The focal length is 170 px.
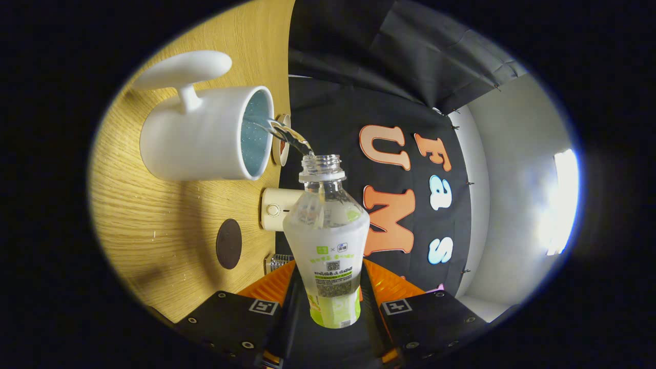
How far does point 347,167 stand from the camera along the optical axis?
0.738 meters

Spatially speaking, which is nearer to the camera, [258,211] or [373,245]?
[258,211]

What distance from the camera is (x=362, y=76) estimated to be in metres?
0.820

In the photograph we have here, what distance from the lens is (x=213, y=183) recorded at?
167 mm

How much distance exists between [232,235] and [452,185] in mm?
1187

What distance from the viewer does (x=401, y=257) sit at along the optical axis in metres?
0.697

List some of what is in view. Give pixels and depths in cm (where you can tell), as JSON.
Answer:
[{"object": "thin clear stream", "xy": [287, 135]}, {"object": "coaster", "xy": [228, 244], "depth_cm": 20.3}, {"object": "bottle", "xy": [328, 241], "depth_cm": 8.9}, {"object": "cup", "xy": [205, 135], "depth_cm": 5.8}]

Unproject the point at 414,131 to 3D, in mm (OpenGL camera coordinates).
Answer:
(532, 437, -927)

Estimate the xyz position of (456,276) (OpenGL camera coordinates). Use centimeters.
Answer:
(89.0, -69.9, -78.7)

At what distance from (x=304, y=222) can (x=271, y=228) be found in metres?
0.319

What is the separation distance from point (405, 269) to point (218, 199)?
2.752 feet

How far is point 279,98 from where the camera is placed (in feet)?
1.390

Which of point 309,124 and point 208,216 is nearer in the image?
point 208,216

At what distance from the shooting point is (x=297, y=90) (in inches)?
31.52

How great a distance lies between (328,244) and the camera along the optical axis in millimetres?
89

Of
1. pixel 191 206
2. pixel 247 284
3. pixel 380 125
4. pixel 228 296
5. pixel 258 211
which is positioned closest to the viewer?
pixel 228 296

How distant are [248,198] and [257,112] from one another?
0.239 m

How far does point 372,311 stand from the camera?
68 millimetres
